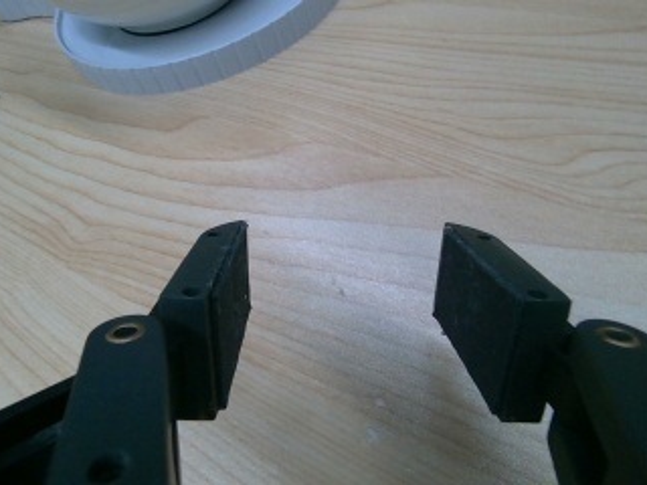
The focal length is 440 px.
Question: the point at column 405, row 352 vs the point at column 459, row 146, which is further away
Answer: The point at column 459, row 146

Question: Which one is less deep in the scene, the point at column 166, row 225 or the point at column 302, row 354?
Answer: The point at column 302, row 354

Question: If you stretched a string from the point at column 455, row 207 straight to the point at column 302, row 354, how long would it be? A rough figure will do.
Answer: Approx. 7 cm

